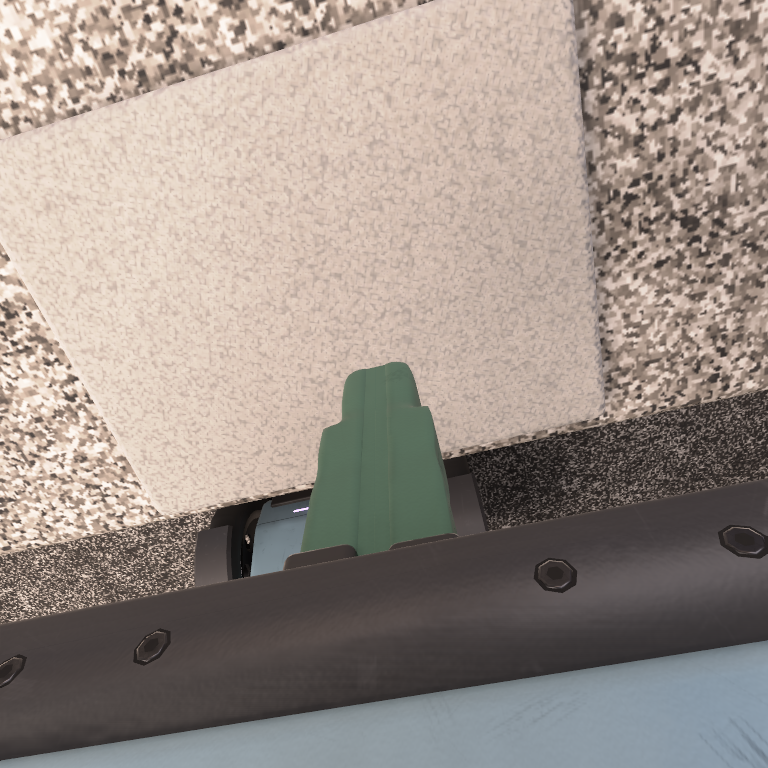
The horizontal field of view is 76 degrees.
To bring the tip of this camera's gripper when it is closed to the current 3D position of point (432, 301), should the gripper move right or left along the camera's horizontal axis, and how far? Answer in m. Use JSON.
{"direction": "right", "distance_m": 0.023}

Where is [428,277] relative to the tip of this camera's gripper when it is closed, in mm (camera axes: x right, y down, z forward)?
(21, -52, 72)

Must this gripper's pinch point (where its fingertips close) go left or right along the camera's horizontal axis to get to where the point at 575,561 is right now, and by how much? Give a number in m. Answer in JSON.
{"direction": "right", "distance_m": 0.022}

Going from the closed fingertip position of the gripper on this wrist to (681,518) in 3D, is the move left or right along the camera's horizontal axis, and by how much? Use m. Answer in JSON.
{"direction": "right", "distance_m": 0.036}

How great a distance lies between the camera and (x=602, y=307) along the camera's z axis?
0.244 m

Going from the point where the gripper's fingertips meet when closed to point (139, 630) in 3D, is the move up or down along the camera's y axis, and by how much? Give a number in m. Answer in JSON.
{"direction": "down", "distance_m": 0.030}

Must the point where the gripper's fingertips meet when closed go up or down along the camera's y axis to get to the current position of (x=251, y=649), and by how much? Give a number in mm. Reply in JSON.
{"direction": "down", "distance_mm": 28}

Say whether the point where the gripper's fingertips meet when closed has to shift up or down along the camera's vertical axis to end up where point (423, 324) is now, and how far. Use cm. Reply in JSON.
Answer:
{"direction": "up", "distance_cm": 3.2}

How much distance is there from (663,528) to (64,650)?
78 mm

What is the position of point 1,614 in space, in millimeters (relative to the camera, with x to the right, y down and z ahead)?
(-1052, 634, 1339)

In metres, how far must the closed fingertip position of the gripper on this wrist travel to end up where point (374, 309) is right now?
0.087

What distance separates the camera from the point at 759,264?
0.236 m

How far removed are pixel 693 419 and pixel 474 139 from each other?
1.134 meters

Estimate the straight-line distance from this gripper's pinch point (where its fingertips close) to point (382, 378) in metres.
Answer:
0.014

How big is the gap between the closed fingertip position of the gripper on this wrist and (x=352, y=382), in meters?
0.015

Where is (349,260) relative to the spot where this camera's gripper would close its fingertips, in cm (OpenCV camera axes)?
(-1.6, -5.9, 6.9)

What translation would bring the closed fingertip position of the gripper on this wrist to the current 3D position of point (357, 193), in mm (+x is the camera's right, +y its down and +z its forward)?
(-11, -85, 57)

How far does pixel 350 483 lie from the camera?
100 mm

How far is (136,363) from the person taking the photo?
0.792 ft

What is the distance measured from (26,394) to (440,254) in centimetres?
23.0
